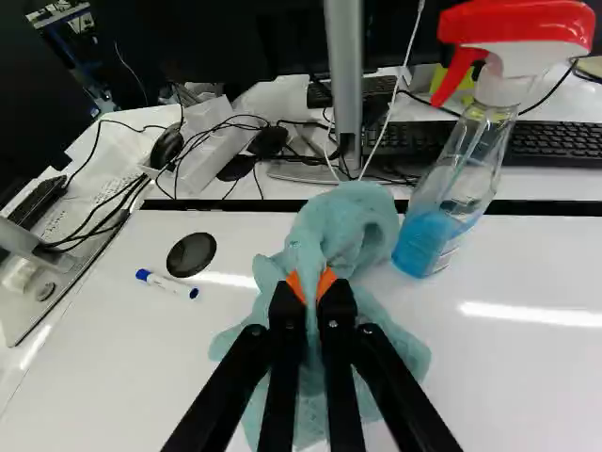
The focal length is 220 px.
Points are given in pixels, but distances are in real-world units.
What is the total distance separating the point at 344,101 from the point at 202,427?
356 millimetres

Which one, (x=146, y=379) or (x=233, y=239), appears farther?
(x=233, y=239)

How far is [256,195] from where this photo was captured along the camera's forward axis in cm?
43.4

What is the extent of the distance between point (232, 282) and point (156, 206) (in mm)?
280

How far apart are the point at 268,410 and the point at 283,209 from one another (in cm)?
34.3

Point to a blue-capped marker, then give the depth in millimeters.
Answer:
[168, 284], 337 millimeters

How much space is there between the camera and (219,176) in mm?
477

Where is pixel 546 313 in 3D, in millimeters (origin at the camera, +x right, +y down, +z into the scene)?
(278, 92, 256)

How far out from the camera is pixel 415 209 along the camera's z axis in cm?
22.9

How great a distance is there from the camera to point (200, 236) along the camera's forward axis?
1.288 ft

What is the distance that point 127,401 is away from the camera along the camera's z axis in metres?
0.259

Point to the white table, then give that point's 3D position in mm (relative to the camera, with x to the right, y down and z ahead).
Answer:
[103,366], at (-270, 173, 286)

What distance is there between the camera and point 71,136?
510mm

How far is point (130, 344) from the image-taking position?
0.300 m

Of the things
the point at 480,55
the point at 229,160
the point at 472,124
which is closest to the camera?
the point at 480,55

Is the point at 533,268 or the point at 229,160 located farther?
the point at 229,160

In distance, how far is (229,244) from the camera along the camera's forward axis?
1.241 ft

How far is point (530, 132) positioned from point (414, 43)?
27.1 centimetres

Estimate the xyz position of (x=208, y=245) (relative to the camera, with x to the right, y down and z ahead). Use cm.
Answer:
(-17.2, 1.8, 38.0)
